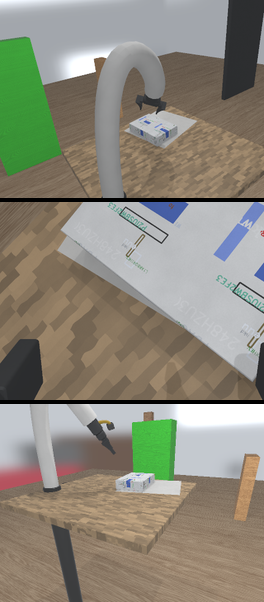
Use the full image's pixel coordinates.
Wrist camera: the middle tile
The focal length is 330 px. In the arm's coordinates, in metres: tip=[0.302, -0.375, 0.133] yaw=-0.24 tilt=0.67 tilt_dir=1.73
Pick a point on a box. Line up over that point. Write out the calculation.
Box: pixel (220, 241)
Going straight down, the gripper lands at: (216, 377)
Gap right in the picture ≈ 0.012 m
Gap up in the picture ≈ 0.101 m
Picture right, in the arm's axes = (cos(yaw), sin(yaw)) = (cos(-0.24), sin(-0.24)) = (0.971, -0.238)
Picture up, in the arm's axes = (-sin(yaw), cos(yaw)) = (0.238, 0.971)
Move = gap right × picture right + gap up × picture up = 0.012 × (0.971, -0.238) + 0.101 × (0.238, 0.971) = (0.036, 0.095) m
Target = tip + move = (0.302, -0.375) + (0.036, 0.095) = (0.338, -0.280) m
Distance to move = √(0.036² + 0.095²) = 0.102 m
Lined up already (within 0.02 m)? 0.102 ≥ 0.02, so no
